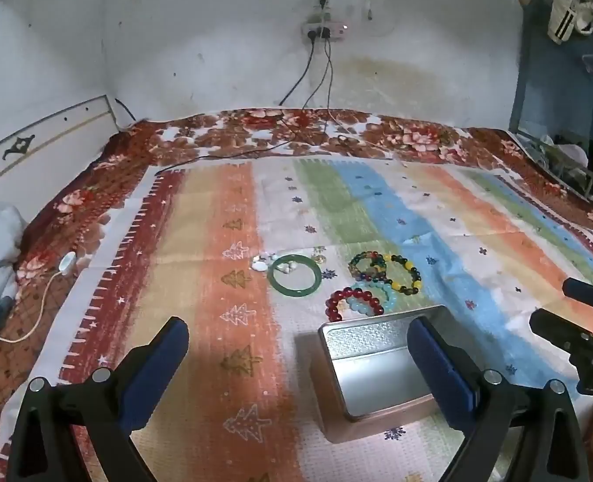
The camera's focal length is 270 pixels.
Find the distance between the point at x=487, y=103 and the camera. (Unit: cm) Format: JSON
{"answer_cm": 105.4}
Please estimate how far the point at x=84, y=368 lies from the point at x=484, y=271. (Unit: cm) Format: JSON
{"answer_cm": 61.3}
Need depth of the point at x=334, y=57 from the camera. (Unit: cm) Format: JSON
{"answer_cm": 94.4}
I want the depth gap: how far behind the point at x=484, y=271 is the point at x=290, y=71, in cm? Format: JSON
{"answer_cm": 57.8}
Give me the depth of the point at x=490, y=101. (Unit: cm) Format: JSON
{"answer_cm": 104.7}
